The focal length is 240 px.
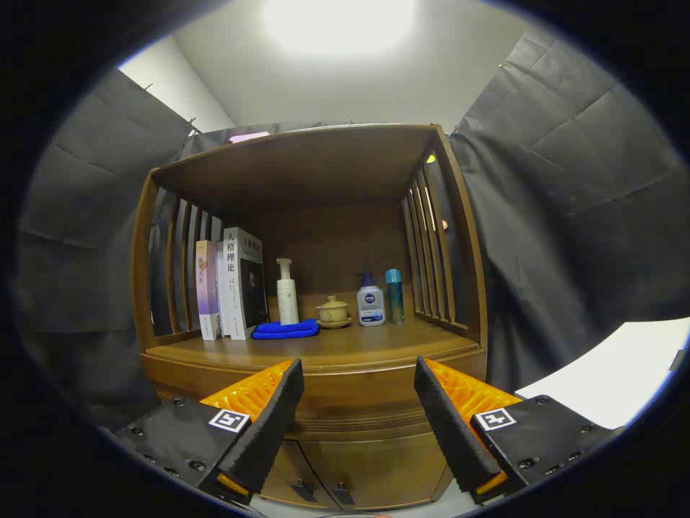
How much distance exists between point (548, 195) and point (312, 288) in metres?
0.958

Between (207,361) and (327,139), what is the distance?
16.79 inches

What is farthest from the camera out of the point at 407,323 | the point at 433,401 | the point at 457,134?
the point at 457,134

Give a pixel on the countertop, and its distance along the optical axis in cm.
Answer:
(328, 349), 35.0 cm

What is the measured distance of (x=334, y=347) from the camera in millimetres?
361

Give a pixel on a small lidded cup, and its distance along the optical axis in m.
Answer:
(333, 311), 0.523 m

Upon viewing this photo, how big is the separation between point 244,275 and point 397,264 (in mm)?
393

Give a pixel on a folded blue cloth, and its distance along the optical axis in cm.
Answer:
[285, 329], 44.8 cm

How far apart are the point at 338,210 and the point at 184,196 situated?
1.394 feet

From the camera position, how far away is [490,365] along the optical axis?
0.833 meters

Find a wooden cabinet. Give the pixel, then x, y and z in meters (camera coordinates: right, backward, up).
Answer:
(357, 403), at (0.012, -0.238, -0.202)

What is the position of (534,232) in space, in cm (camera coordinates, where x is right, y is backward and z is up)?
(75.7, -71.8, 13.7)

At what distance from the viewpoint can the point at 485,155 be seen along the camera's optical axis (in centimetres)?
95.1

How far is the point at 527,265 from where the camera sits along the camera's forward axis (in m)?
0.746

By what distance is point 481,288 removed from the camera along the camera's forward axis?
9.73 inches

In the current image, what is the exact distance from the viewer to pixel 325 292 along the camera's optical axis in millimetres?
627

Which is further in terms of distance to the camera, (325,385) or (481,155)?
(481,155)

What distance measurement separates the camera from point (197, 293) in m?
0.418

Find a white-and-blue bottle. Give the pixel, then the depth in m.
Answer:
(370, 302), 0.528 m

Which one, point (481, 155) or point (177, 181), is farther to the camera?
point (481, 155)

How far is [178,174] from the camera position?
13.29 inches

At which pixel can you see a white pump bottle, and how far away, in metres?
(287, 291), 0.524 metres

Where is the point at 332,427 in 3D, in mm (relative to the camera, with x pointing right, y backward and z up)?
(-22, -231, -251)
